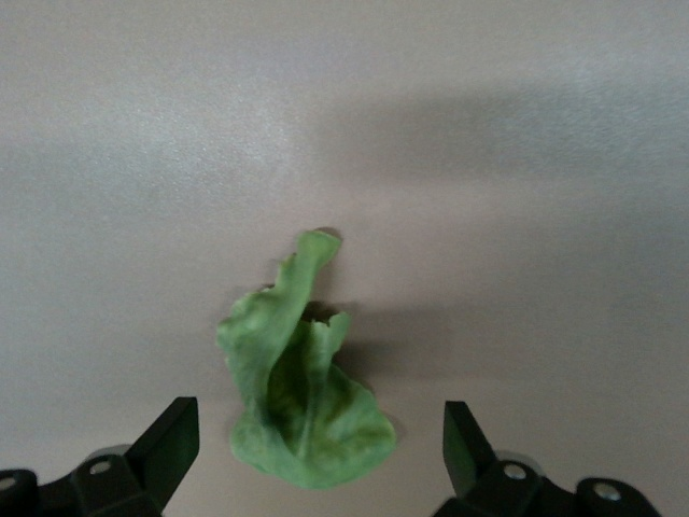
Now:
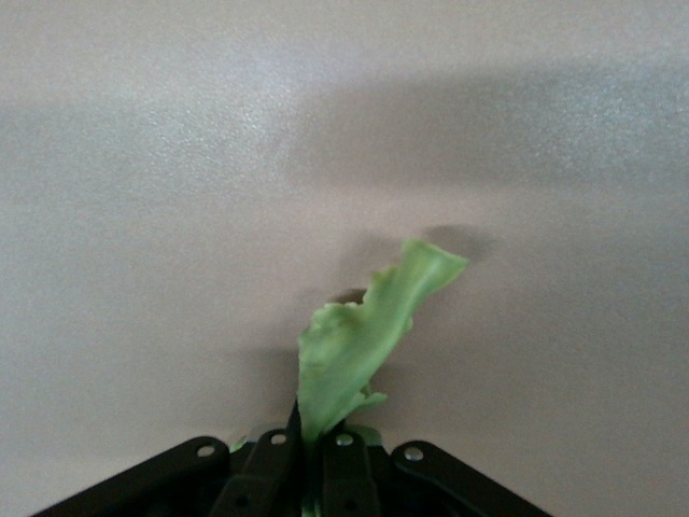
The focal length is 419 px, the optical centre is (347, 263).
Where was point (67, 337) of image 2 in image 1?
[107, 334]
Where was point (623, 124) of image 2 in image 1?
[531, 145]
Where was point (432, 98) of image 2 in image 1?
[390, 132]
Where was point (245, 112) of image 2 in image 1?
[249, 148]
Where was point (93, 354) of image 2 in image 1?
[129, 347]
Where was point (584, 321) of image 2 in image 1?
[518, 296]
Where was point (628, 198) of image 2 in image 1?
[541, 200]
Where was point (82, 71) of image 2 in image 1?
[121, 122]
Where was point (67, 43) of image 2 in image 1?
[110, 102]
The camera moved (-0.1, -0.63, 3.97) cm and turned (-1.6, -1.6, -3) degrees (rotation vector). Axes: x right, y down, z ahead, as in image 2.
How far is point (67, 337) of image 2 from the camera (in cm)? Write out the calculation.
In image 1: (107, 334)
Lens distortion: small
Without the rotation = (107, 334) rotated by (1.6, 1.6, 3) degrees = (120, 309)
Shift in x = 120 - 67 = 53 px
Pixels from centre = 120 - 347 = -227 px
Depth = (focal length × move right - pixels from centre × move ahead) / shift = (419 × (-0.1) - (-227) × 3.97) / 53 = (-41.9 - (-901.19)) / 53 = 859.29 / 53 = 16.2 cm
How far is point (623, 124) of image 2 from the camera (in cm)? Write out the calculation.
In image 1: (531, 145)
Lens distortion: small
Without the rotation = (531, 145) rotated by (1.6, 1.6, 3) degrees = (553, 141)
Shift in x = 553 - 623 = -70 px
Pixels from centre = 553 - 347 = 206 px
Depth = (focal length × move right - pixels from centre × move ahead) / shift = (419 × (-0.1) - 206 × 3.97) / (-70) = (-41.9 - 817.82) / (-70) = -859.72 / (-70) = 12.3 cm
